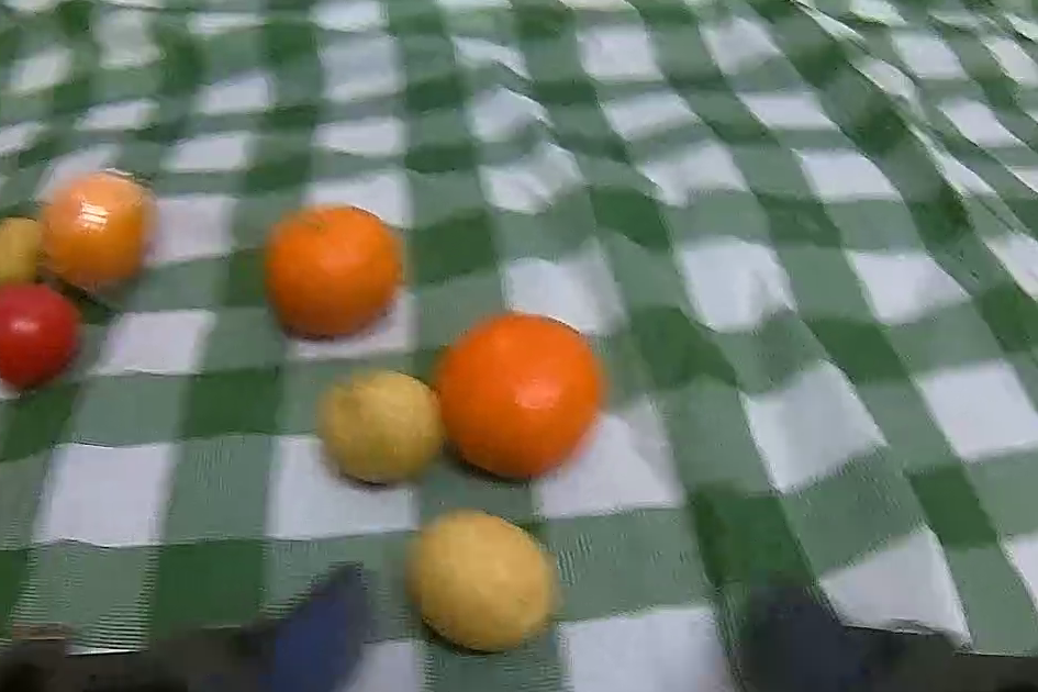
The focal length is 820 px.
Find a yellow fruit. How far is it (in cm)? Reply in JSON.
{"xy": [479, 575], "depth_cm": 14.5}
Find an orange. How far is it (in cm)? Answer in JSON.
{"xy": [522, 386], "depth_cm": 17.2}
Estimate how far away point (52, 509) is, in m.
0.168
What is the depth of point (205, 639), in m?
0.089
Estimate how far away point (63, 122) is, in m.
0.322
